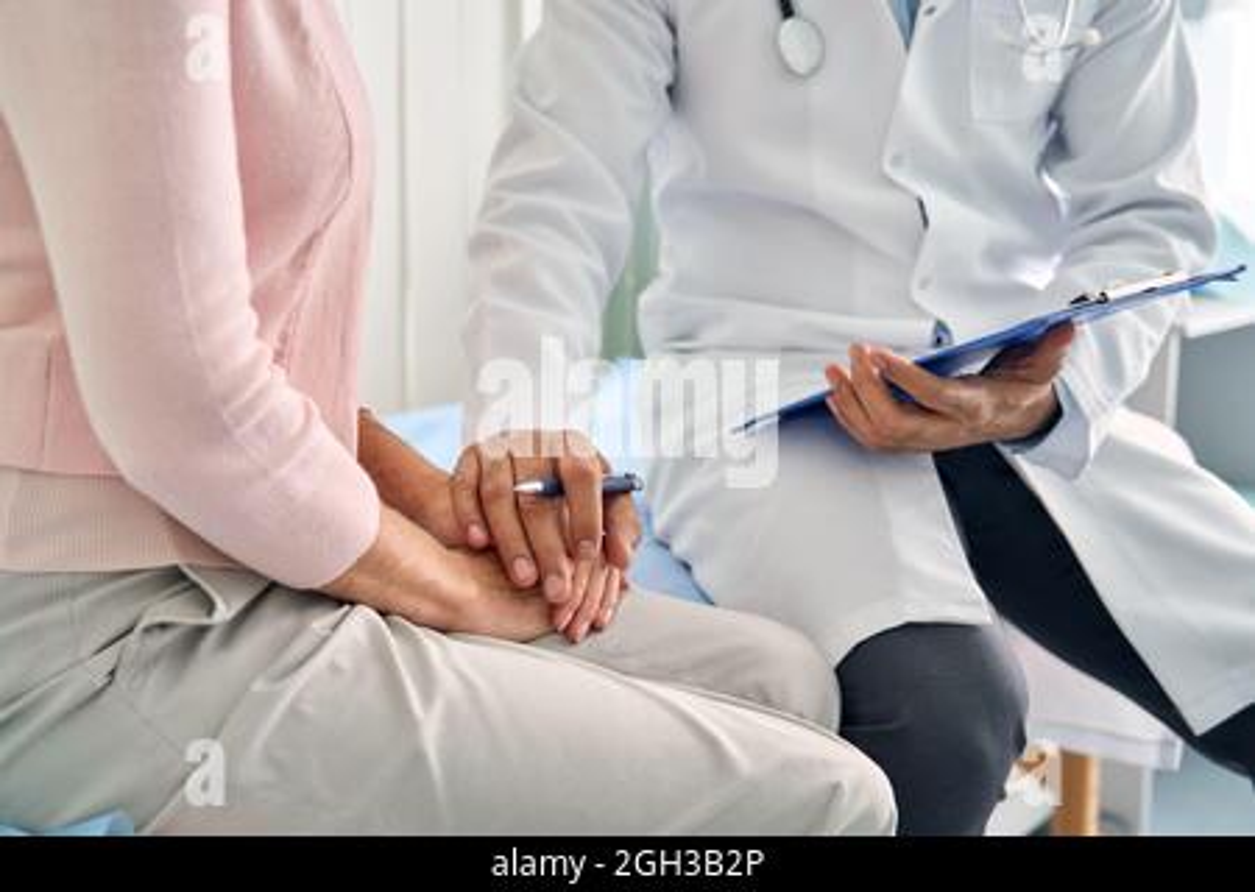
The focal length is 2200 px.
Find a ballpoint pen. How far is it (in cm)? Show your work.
Position in the image: (561, 491)
Edge pixels: (514, 489), (642, 483)
Span in pixels = sqrt((642 - 514)**2 + (489 - 483)**2) = 128 px
True span ~ 7.5 cm
Depth = focal length * true span / span in pixels = 2200 * 7.5 / 128 = 128.9 cm
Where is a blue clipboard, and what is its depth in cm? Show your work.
Position in the image: (1027, 333)
Edge pixels: (737, 427), (1245, 266)
Span in pixels = sqrt((1245 - 737)**2 + (427 - 266)**2) = 533 px
True span ~ 30.0 cm
Depth = focal length * true span / span in pixels = 2200 * 30.0 / 533 = 123.8 cm
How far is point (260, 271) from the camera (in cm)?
110.2
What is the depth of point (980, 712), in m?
1.299
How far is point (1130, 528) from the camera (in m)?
1.448
